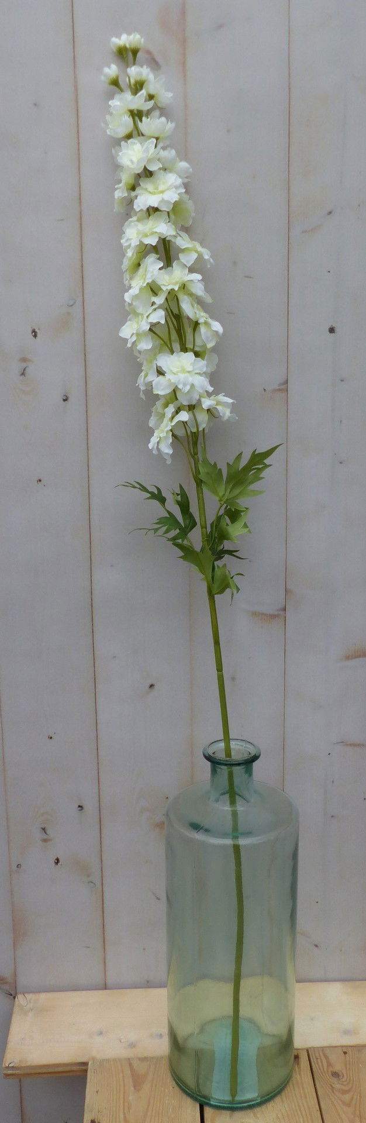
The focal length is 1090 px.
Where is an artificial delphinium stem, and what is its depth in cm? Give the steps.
Position in the image: (182, 371)
Opposite edges: (135, 33), (237, 1086)
Span in the image = √((237 - 135)² + (1086 - 33)²) = 1058 px
Physical span ≈ 109.9 cm
Distance = focal length · physical span / span in the image = 1090 · 109.9 / 1058 = 113.2 cm
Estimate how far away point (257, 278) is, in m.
1.236
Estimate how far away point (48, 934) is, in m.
1.365
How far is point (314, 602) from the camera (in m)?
1.301
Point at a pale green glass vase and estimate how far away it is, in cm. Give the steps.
Position in the image: (217, 936)
Opposite edges: (230, 1108), (237, 740)
Span in the image = √((237 - 230)² + (1108 - 740)²) = 368 px
Physical span ≈ 40.5 cm
Distance = focal length · physical span / span in the image = 1090 · 40.5 / 368 = 120.0 cm
